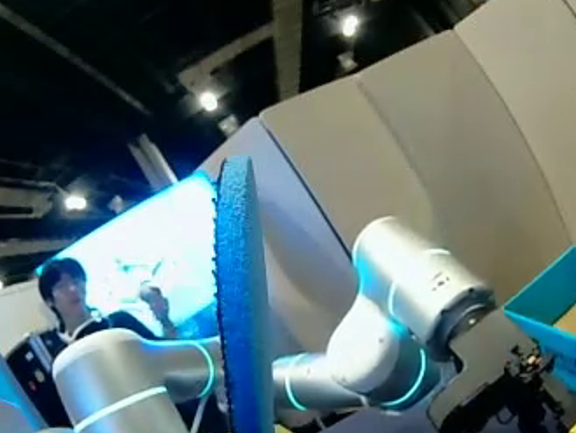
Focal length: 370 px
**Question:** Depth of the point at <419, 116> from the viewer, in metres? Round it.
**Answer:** 2.09m

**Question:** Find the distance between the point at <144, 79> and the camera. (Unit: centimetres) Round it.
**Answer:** 482cm

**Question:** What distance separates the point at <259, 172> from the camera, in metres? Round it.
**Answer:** 1.97m

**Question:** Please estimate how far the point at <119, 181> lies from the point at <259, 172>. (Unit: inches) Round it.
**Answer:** 187in

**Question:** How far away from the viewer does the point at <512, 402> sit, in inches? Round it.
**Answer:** 10in

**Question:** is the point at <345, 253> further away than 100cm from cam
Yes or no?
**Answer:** Yes

